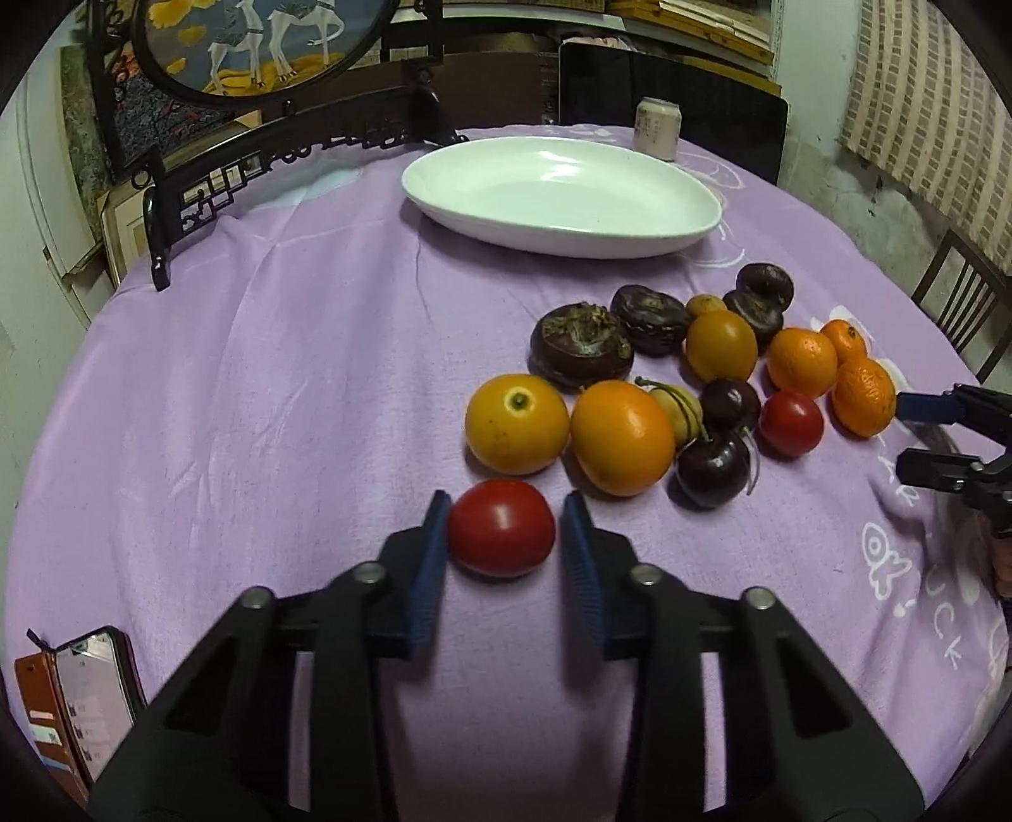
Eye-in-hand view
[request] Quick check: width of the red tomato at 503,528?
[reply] 1.2 inches, roughly.
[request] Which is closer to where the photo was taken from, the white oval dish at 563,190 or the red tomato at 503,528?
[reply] The nearer one is the red tomato.
